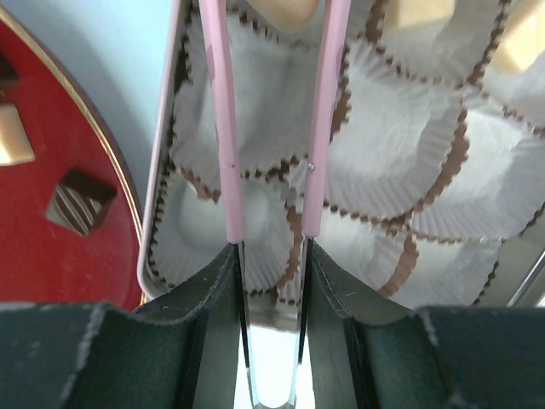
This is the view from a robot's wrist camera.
How far must I push the gripper forward so the fingertips line up with the red plate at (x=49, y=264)? Answer: 1.6 cm
The red plate is on the left or the right of the end effector? Answer: left
